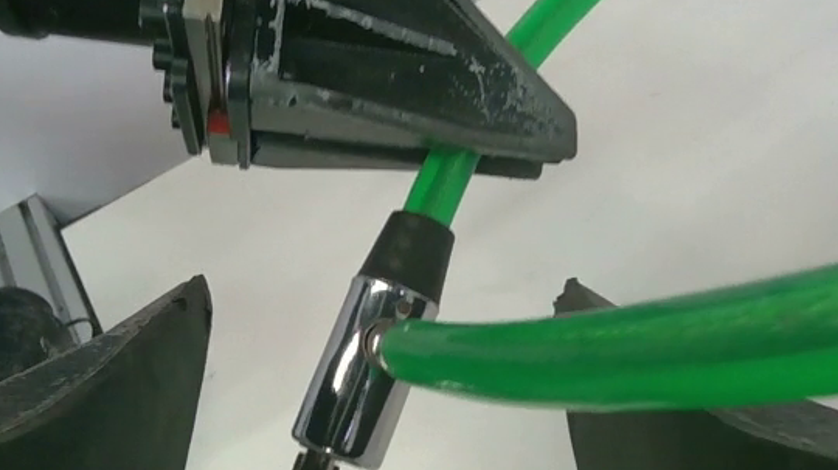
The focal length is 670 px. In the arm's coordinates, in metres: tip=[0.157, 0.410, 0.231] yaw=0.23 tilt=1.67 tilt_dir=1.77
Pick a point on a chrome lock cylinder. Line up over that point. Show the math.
Chrome lock cylinder: at (360, 365)
Going straight down, the gripper lands at: (383, 294)
Error right in the picture ≈ -0.006 m
Error up in the picture ≈ -0.015 m
Picture right, in the arm's axes = (cos(yaw), sin(yaw)) = (cos(0.23), sin(0.23)) = (0.974, 0.228)
Picture up, in the arm's axes = (-sin(yaw), cos(yaw)) = (-0.228, 0.974)
Move = error right × picture right + error up × picture up = -0.006 × (0.974, 0.228) + (-0.015) × (-0.228, 0.974) = (-0.002, -0.016) m
Goal = tip + move = (0.157, 0.410) + (-0.002, -0.016) = (0.155, 0.394) m
Length of the move = √((-0.002)² + (-0.016)²) = 0.016 m
Lined up already (within 0.02 m)? 0.016 < 0.02, so yes
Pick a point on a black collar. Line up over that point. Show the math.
Black collar: at (418, 253)
Going straight down, the gripper lands at: (383, 294)
Error right in the picture ≈ 0.009 m
Error up in the picture ≈ 0.006 m
Picture right, in the arm's axes = (cos(yaw), sin(yaw)) = (cos(0.23), sin(0.23)) = (0.974, 0.228)
Picture up, in the arm's axes = (-sin(yaw), cos(yaw)) = (-0.228, 0.974)
Move = error right × picture right + error up × picture up = 0.009 × (0.974, 0.228) + 0.006 × (-0.228, 0.974) = (0.007, 0.008) m
Goal = tip + move = (0.157, 0.410) + (0.007, 0.008) = (0.164, 0.418) m
Length of the move = √(0.007² + 0.008²) = 0.011 m
Lined up already (within 0.02 m)? 0.011 < 0.02, so yes
